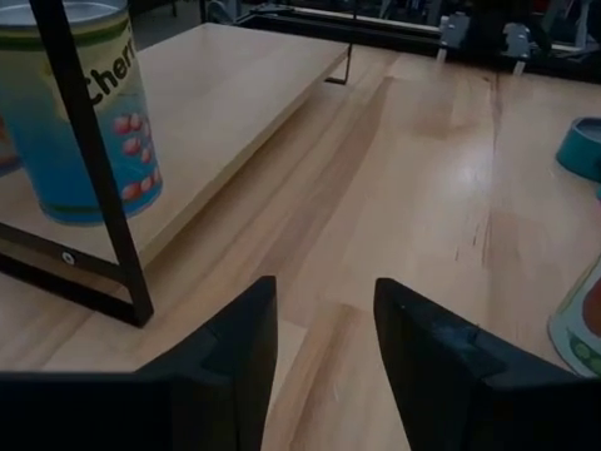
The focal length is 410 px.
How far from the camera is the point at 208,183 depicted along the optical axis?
25.0 centimetres

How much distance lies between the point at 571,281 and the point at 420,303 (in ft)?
0.775

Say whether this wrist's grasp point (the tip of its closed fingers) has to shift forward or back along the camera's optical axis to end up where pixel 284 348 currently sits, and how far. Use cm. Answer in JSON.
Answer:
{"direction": "forward", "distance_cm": 10.6}

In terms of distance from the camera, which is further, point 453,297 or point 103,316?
point 453,297

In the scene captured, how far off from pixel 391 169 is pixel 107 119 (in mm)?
239

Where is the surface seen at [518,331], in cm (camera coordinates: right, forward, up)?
(12.6, 23.3, -6.1)

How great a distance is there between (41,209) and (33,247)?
0.067 ft

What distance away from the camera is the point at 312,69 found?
0.417 metres

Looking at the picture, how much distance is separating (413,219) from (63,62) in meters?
0.243

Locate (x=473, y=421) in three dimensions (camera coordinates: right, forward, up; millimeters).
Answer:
(26, 60, -29)

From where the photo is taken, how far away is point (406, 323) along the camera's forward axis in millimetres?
82

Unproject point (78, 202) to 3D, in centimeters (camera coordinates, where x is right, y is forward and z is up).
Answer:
(-11.0, 19.7, 1.1)

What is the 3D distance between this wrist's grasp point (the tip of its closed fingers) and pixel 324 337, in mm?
120

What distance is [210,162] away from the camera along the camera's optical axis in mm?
268

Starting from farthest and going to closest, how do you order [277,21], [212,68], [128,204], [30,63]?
1. [277,21]
2. [212,68]
3. [128,204]
4. [30,63]

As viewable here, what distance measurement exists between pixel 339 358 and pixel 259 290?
0.436 ft

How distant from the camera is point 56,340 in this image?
21.1 centimetres

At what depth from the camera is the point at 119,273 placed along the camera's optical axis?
195mm

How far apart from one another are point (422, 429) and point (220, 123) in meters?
0.274

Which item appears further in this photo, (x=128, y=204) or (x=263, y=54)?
(x=263, y=54)

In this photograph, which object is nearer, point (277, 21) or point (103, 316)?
point (103, 316)

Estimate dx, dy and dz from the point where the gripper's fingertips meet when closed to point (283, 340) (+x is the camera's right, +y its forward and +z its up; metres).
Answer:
(-0.018, 0.110, -0.042)

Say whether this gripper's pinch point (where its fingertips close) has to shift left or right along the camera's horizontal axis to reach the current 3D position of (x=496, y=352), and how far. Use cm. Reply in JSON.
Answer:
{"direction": "right", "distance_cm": 2.3}

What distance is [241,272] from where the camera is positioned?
0.837 feet

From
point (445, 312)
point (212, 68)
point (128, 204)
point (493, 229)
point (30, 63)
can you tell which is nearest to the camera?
point (445, 312)

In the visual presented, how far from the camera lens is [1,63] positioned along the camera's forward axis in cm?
15.1

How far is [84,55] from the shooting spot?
16.6cm
